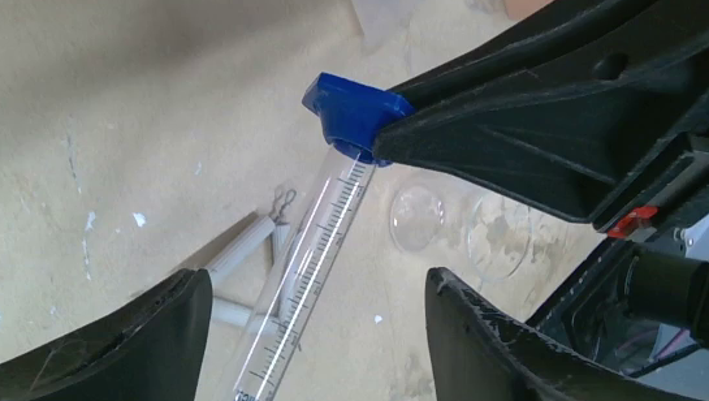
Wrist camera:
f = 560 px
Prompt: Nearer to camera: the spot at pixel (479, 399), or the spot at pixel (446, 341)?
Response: The spot at pixel (479, 399).

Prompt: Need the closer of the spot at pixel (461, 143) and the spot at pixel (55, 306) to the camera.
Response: The spot at pixel (461, 143).

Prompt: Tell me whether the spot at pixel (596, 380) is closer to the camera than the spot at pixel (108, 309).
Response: Yes.

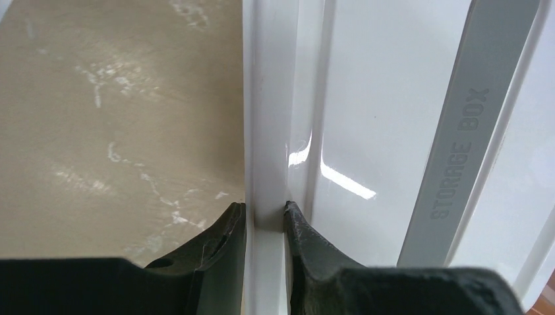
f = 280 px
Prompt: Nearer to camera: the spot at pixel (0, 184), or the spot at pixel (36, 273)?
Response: The spot at pixel (36, 273).

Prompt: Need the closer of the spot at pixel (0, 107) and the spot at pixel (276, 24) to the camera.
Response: The spot at pixel (276, 24).

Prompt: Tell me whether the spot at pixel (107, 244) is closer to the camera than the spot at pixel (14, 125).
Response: No.

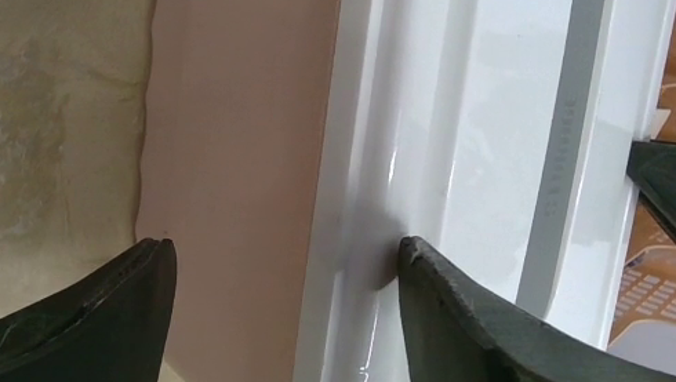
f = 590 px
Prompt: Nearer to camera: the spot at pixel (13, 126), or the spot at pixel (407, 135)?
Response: The spot at pixel (407, 135).

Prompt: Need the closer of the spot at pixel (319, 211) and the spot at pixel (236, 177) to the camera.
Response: The spot at pixel (319, 211).

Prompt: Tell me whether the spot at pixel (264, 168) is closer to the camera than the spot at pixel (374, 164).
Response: No.

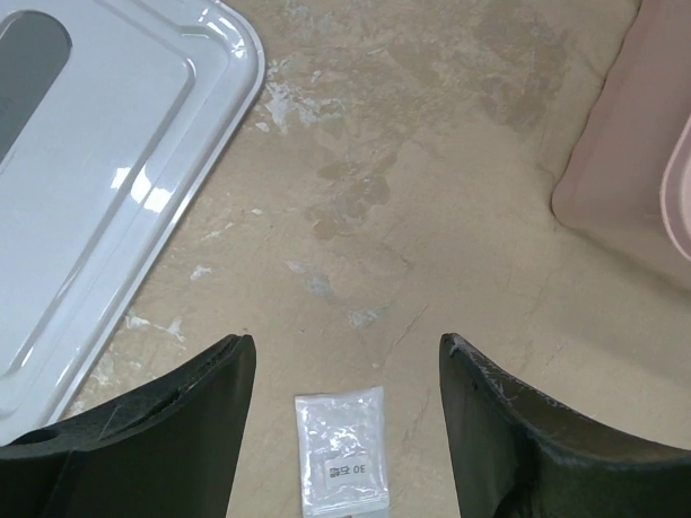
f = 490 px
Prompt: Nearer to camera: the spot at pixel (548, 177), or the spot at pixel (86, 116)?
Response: The spot at pixel (86, 116).

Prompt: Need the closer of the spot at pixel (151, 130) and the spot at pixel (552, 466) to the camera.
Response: The spot at pixel (552, 466).

